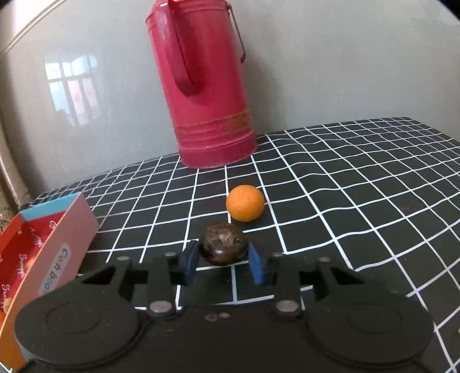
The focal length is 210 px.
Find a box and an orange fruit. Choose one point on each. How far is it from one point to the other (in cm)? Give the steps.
Box: at (55, 232), depth ≈ 16.1 cm
Orange fruit: at (245, 203), depth ≈ 19.7 cm
Gap across the image ≈ 19.1 cm
Depth gap = 19.7 − 16.1 = 3.6 cm
Total distance = √(gap across the image² + depth gap²) = √(19.1² + 3.6²) = 19.4 cm
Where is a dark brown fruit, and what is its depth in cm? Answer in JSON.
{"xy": [222, 244], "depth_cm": 13.9}
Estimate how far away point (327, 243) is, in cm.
16.3
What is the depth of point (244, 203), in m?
0.198
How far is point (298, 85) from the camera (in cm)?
40.4
